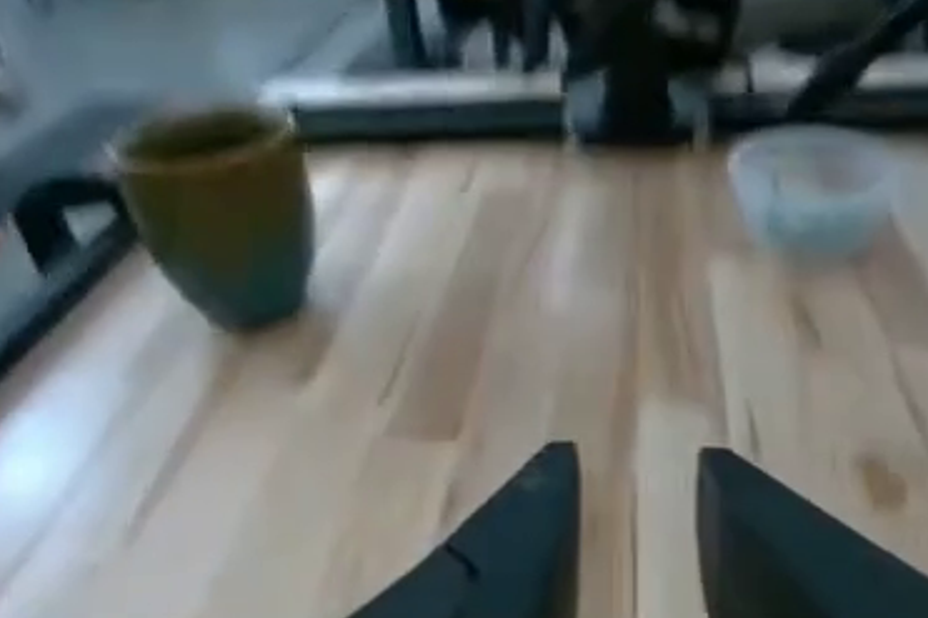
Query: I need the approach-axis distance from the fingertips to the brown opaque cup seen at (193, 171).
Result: about 33.1 cm
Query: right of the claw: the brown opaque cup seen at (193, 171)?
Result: no
